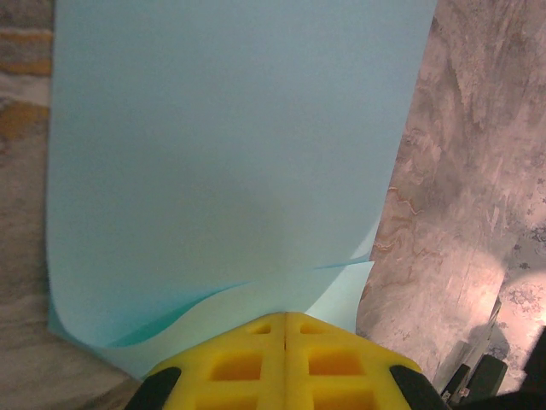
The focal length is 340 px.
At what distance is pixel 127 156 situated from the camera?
51mm

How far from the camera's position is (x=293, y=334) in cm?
7.6

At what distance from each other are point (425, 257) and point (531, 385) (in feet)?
0.22

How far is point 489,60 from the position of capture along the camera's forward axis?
0.531ft

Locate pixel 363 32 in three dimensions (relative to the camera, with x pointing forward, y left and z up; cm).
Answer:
(8.3, -2.2, 4.4)

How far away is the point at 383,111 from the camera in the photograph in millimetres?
102

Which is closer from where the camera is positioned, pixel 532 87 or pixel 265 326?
pixel 265 326

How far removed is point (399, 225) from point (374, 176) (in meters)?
0.04

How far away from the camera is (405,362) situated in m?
0.06

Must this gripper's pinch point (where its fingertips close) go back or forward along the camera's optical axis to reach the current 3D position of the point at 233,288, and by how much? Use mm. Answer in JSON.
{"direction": "back", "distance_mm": 17}

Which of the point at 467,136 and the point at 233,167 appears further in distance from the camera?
the point at 467,136

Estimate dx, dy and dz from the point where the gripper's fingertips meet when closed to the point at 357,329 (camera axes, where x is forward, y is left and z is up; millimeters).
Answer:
(44, -31, -16)

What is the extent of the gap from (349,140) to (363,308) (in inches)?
2.95

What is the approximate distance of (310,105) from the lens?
7.7cm

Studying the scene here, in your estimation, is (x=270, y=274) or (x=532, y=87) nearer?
(x=270, y=274)

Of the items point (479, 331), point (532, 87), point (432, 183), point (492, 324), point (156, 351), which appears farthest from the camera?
point (492, 324)

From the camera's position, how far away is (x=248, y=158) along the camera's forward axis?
0.225 feet

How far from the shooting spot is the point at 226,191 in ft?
0.22

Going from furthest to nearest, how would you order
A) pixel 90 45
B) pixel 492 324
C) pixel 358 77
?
pixel 492 324 > pixel 358 77 > pixel 90 45

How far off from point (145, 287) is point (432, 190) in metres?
0.14

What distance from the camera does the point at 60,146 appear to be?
44 millimetres

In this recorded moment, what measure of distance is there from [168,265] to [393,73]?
0.275ft

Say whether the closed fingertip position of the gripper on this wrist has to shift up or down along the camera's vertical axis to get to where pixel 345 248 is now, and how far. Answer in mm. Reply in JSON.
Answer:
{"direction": "up", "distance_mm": 21}

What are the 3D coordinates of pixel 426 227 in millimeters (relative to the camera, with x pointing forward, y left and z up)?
(164, -73, -11)

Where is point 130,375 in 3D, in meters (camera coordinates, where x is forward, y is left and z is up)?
(0.062, 0.028, -0.032)

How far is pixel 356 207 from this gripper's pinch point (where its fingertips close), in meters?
0.04

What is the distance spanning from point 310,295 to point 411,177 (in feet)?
0.22
